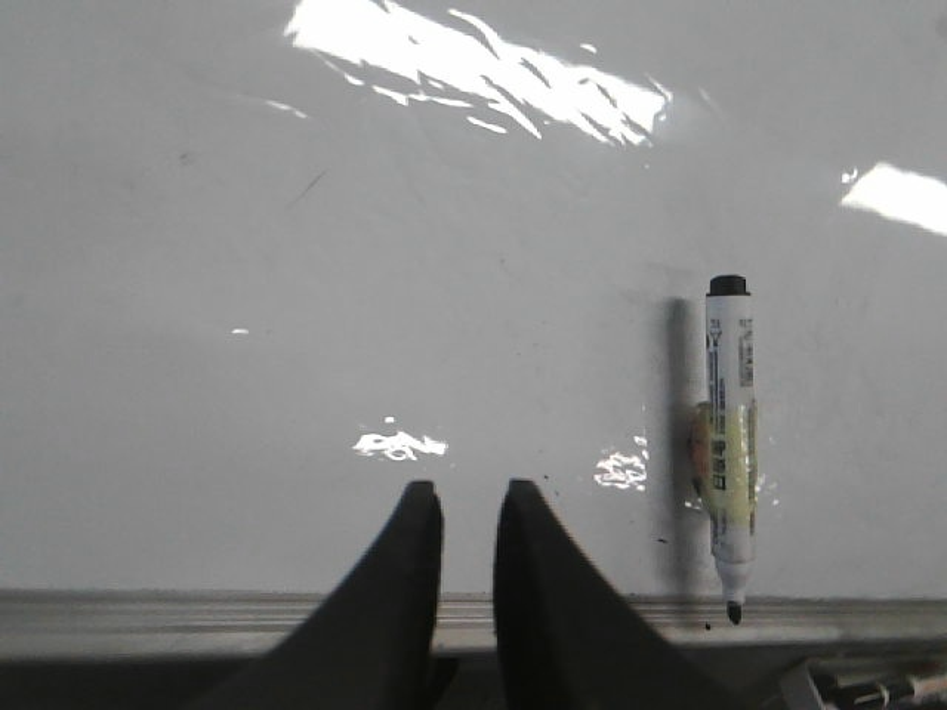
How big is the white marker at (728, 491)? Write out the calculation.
Physical span ≈ 12.8 cm
Endpoints: (728, 275), (728, 616)
Apparent span = 616 - 275 = 341 px
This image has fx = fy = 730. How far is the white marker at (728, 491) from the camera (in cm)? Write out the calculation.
Depth = focal length × physical span / apparent span = 730 × 12.8 / 341 = 27.4 cm
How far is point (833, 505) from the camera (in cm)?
30.6
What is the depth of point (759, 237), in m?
0.297
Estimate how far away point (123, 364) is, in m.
0.209
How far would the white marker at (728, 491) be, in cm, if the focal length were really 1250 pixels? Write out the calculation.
Depth = focal length × physical span / apparent span = 1250 × 12.8 / 341 = 46.9 cm
